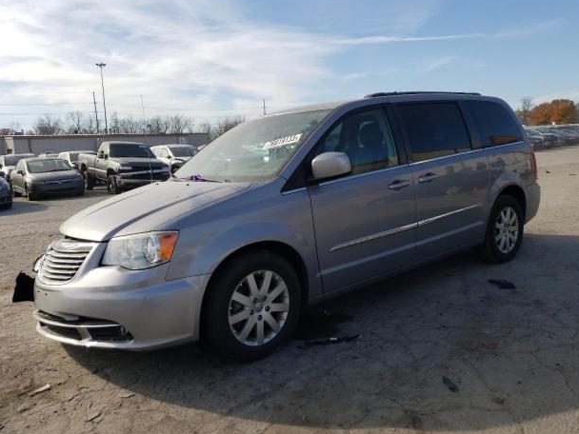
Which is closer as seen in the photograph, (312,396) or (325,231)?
(312,396)

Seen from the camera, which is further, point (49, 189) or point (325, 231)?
point (49, 189)

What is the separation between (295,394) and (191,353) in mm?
1015

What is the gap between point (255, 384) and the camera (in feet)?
10.4

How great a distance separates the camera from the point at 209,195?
3494 mm

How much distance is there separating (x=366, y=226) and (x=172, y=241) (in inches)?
65.6

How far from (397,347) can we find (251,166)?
1.83m

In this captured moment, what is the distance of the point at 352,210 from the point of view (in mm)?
3895

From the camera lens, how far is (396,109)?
177 inches

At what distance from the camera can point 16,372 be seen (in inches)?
137

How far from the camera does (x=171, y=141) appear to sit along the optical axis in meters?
50.3

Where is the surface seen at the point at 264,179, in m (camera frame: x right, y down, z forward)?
(-0.19, -0.29, 3.66)

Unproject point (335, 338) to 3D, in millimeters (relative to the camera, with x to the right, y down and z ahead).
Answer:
(362, 952, 3773)

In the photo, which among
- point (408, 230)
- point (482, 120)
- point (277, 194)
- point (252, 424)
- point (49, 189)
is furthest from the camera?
point (49, 189)

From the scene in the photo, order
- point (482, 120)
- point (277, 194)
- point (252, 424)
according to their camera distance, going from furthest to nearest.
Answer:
1. point (482, 120)
2. point (277, 194)
3. point (252, 424)

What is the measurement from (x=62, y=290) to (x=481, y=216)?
4113 millimetres

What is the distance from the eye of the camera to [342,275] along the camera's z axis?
3.91m

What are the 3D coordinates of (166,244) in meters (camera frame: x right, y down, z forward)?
(-0.79, 0.17, 3.07)

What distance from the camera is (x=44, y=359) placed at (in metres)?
3.68

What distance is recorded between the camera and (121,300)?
9.79 ft

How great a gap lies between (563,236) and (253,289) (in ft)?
17.1

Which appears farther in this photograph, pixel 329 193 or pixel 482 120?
pixel 482 120

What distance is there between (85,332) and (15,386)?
2.27 ft
